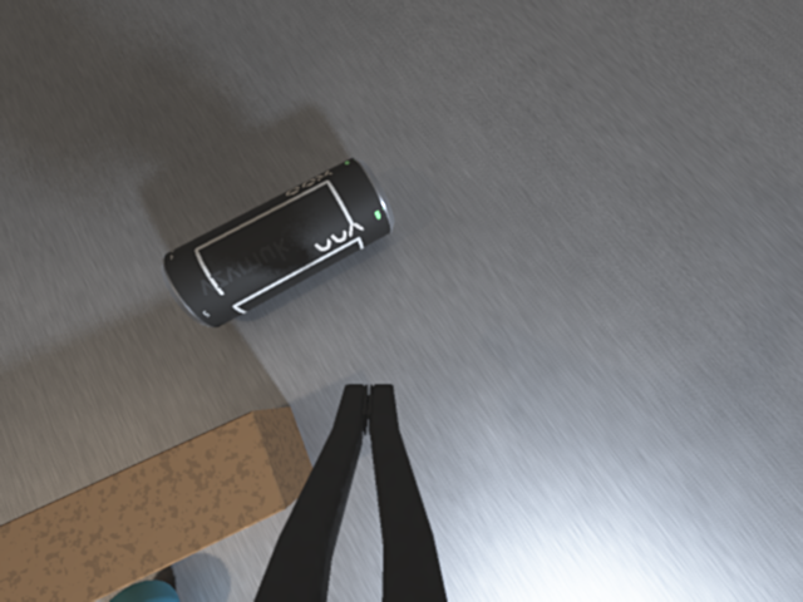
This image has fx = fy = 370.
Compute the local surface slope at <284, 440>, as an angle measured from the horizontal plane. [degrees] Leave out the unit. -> 90
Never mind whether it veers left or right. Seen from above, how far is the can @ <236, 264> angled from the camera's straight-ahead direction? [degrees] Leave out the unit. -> 64
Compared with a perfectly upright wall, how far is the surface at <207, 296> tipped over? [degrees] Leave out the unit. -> 48
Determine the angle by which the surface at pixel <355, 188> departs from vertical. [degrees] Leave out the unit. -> 79
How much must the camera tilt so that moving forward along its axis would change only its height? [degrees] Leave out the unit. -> 14
